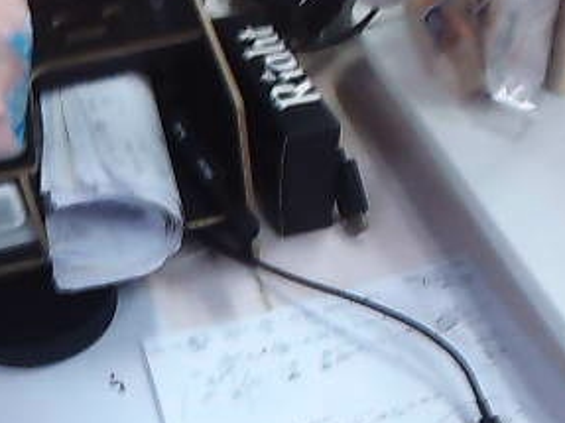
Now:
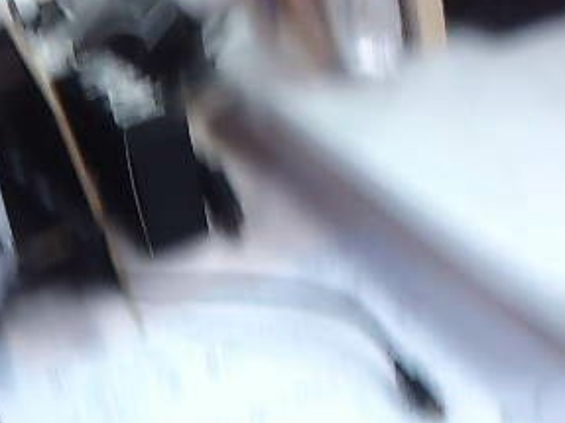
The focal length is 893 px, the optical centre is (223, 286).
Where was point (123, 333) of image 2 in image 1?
[252, 312]
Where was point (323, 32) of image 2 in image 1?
[477, 63]
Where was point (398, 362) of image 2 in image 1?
[483, 412]
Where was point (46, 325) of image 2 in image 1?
[184, 282]
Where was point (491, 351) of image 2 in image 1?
[557, 413]
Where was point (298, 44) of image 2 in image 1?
[451, 68]
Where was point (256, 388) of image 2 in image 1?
[362, 396]
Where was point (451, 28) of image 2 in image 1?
out of view
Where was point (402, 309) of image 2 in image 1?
[491, 351]
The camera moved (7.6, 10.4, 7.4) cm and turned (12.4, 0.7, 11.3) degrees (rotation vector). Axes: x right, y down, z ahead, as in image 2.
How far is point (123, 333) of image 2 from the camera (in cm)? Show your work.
Same point in image 1: (252, 312)
Lens distortion: small
Without the rotation = (252, 312) rotated by (-12.4, -0.7, -11.3) degrees = (266, 503)
Shift in y = 503 - 333 = 170 px
Pixels from centre = 503 - 286 = 217 px
Depth = (focal length * move down - pixels from centre * move ahead) / shift = (893 * 10.4 - 217 * 7.4) / 170 = (9287.2 - 1605.8) / 170 = 7681.4 / 170 = 45.2 cm
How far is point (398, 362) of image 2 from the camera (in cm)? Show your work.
Same point in image 1: (483, 412)
Lens distortion: small
Without the rotation = (483, 412) rotated by (-12.4, -0.7, -11.3) degrees = (524, 560)
Shift in y = 560 - 362 = 198 px
Pixels from centre = 560 - 286 = 274 px
Depth = (focal length * move down - pixels from centre * move ahead) / shift = (893 * 10.4 - 274 * 7.4) / 198 = (9287.2 - 2027.6) / 198 = 7259.6 / 198 = 36.7 cm
